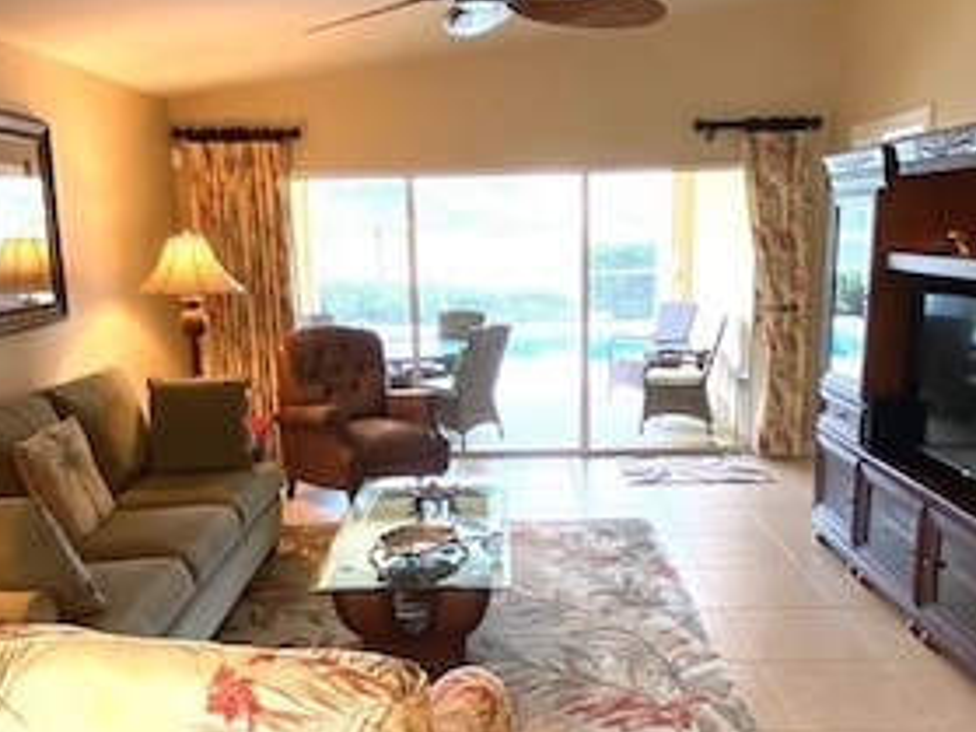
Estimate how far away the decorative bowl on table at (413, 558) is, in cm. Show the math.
Edges: (370, 554), (468, 554)
Real span ≈ 34.8 cm
Span in pixels = 468 - 370 = 98 px
Focal length ≈ 980 px
Distance = focal length * real span / span in pixels = 980 * 34.8 / 98 = 348.0 cm
